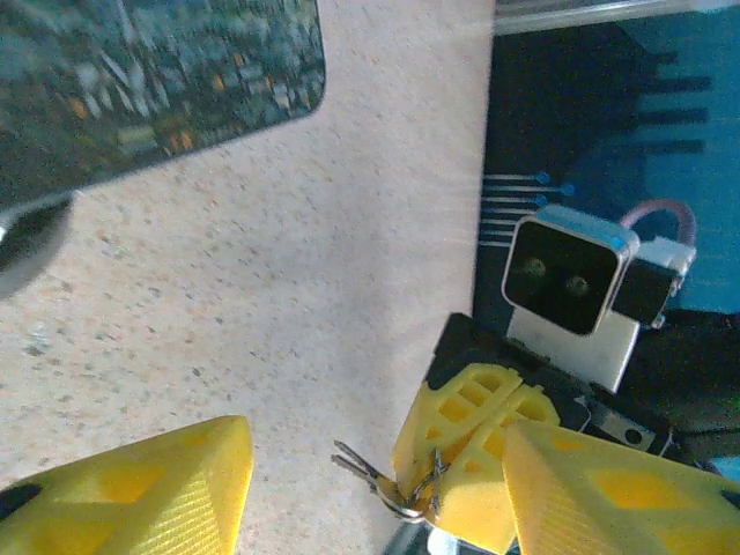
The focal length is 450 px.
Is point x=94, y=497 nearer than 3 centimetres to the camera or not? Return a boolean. false
